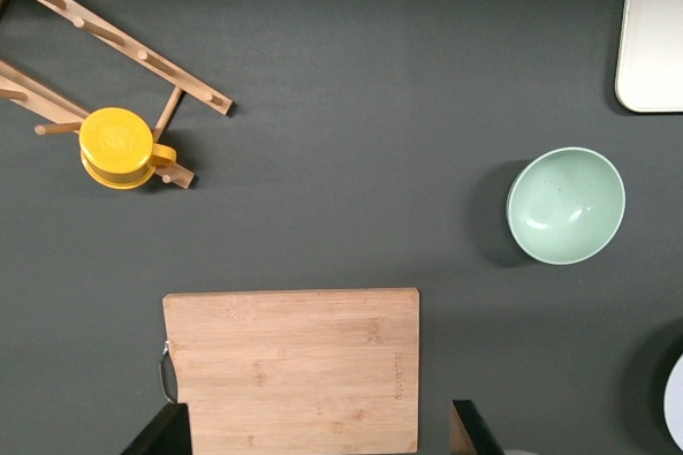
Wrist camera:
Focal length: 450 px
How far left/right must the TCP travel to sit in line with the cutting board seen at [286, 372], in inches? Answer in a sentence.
The off-center distance of the cutting board seen at [286, 372] from the gripper centerline is 3.0 in to the left.
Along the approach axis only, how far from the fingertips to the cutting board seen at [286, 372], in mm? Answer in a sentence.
The cutting board seen at [286, 372] lies ahead of the gripper tips, along the gripper axis, by 421 mm.
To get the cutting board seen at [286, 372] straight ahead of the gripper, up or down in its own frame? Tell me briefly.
Go down.
